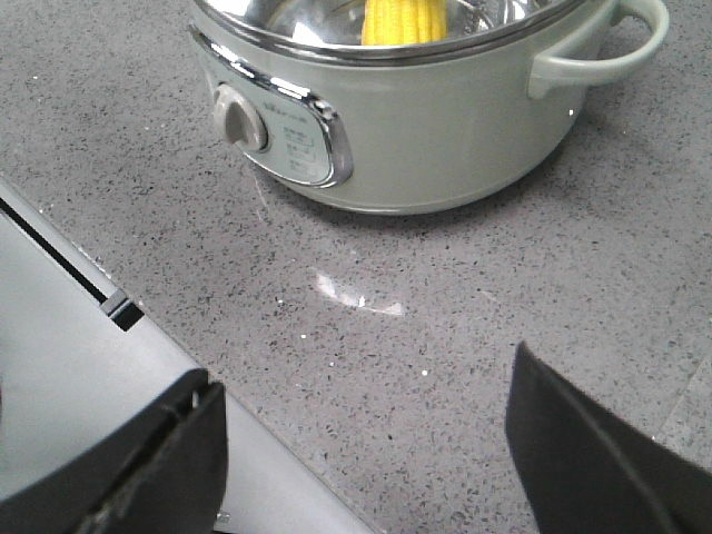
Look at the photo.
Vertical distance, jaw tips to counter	18 cm
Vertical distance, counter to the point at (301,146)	9 cm
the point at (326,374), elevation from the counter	0 cm
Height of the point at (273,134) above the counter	9 cm
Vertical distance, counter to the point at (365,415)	0 cm
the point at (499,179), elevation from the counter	4 cm
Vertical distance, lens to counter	30 cm
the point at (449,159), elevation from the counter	7 cm
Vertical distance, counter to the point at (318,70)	13 cm
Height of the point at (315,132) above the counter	10 cm
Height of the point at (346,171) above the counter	7 cm
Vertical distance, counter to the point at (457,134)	9 cm
